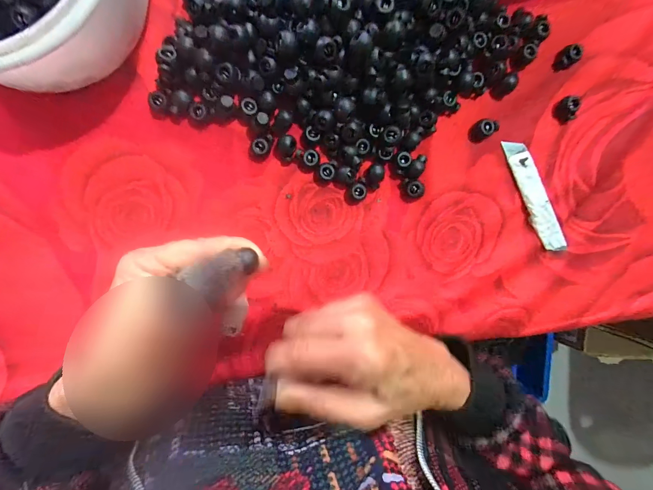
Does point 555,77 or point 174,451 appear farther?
point 555,77

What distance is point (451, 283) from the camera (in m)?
0.26

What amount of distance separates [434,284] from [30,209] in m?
0.32

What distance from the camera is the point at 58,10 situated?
0.504ft

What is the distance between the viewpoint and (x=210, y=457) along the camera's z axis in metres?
0.18

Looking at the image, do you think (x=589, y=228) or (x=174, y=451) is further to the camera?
(x=589, y=228)

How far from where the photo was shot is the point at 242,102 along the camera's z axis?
0.23 m

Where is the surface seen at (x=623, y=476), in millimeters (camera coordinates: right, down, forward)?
(863, 675, 909)

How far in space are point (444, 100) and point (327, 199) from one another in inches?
4.68

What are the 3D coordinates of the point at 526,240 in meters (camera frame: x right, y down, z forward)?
(0.173, -0.004, 0.270)

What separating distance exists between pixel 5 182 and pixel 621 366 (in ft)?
3.70

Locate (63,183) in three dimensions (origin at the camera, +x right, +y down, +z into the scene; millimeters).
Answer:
(-196, -46, 233)

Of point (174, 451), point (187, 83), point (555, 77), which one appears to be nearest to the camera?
point (174, 451)

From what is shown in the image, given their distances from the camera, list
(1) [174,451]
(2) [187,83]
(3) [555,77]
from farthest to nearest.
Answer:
1. (3) [555,77]
2. (2) [187,83]
3. (1) [174,451]

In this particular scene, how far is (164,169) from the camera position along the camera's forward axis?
0.792 ft

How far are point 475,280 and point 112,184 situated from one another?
0.30 meters

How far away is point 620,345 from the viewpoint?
718 mm

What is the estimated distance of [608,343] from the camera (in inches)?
29.63

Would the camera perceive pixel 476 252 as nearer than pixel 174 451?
No

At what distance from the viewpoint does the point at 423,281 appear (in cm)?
26.5

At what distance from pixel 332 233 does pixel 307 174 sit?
2.07 inches

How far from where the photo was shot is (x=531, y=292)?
27.4 centimetres

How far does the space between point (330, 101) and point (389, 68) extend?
4.6 cm
